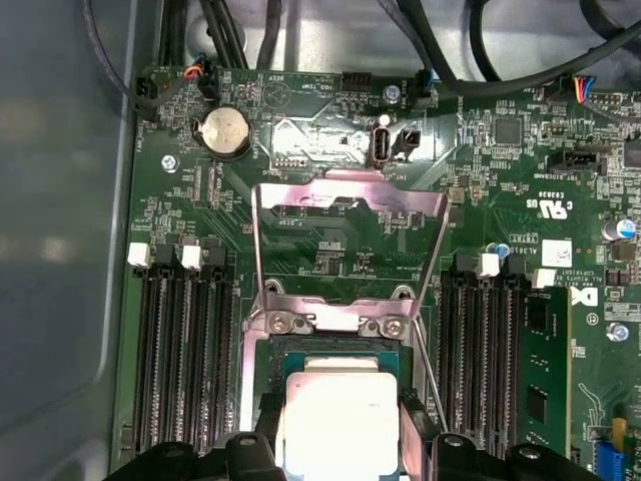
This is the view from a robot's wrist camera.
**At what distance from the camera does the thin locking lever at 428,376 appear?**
6.5 in

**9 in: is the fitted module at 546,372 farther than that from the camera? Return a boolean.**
false

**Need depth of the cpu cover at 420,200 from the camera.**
6.6 in

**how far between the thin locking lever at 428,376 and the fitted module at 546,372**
1.7 in

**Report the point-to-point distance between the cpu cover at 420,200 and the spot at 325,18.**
4.0 in

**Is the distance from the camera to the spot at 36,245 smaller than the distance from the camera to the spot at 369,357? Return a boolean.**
true

